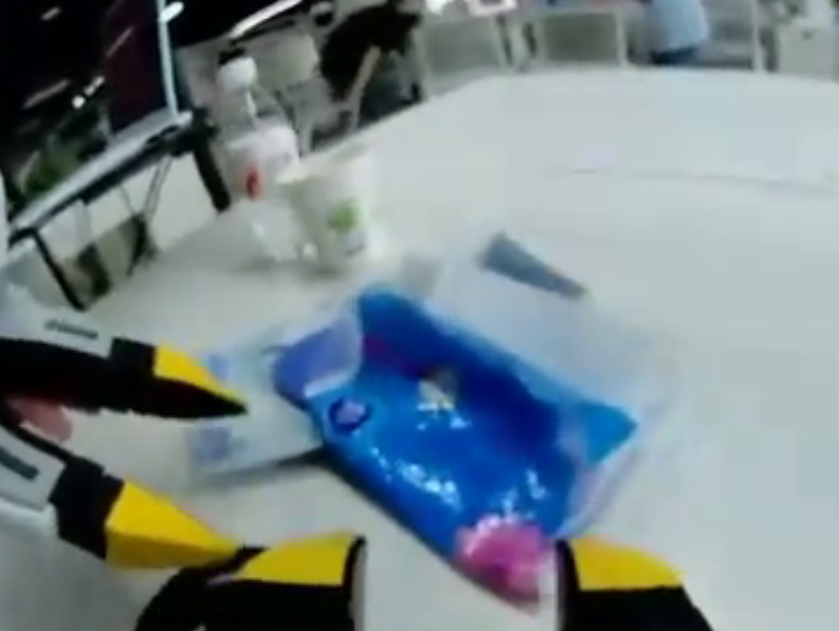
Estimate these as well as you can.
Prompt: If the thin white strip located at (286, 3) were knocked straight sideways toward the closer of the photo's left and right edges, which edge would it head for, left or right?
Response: left

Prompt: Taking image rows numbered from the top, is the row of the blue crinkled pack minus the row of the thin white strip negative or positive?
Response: positive

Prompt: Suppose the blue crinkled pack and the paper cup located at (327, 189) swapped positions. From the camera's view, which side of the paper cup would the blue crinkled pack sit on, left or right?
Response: left

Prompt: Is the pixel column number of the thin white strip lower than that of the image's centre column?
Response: yes

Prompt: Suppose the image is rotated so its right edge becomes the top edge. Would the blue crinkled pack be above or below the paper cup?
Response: above

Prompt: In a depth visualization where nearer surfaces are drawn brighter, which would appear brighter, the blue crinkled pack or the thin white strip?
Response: the blue crinkled pack

